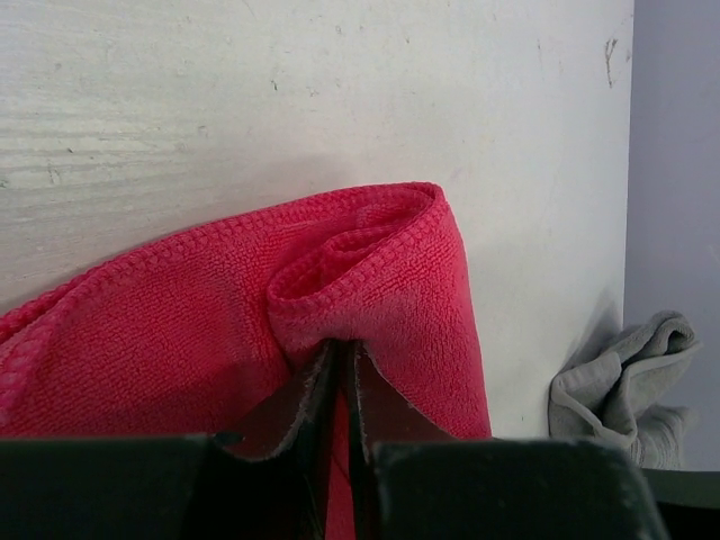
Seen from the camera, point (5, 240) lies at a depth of 10.0 cm.
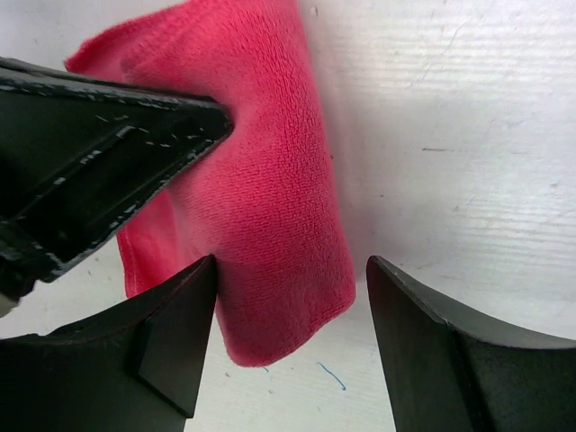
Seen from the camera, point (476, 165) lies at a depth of 15.8 cm.
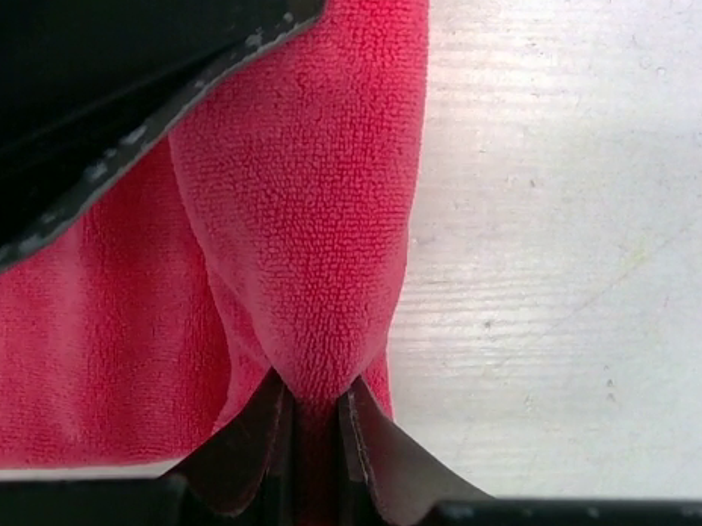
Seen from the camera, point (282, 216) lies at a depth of 12.2 cm.
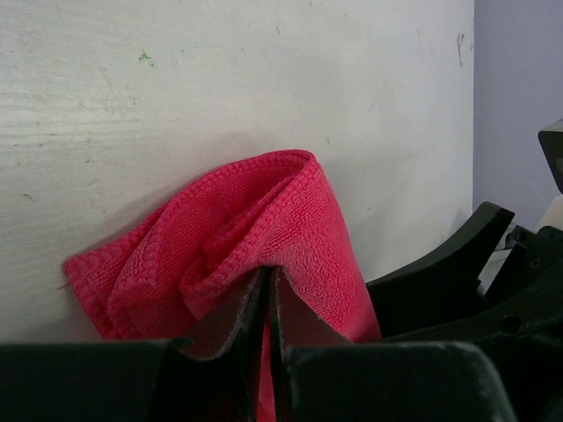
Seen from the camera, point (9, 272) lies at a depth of 10.1 cm.
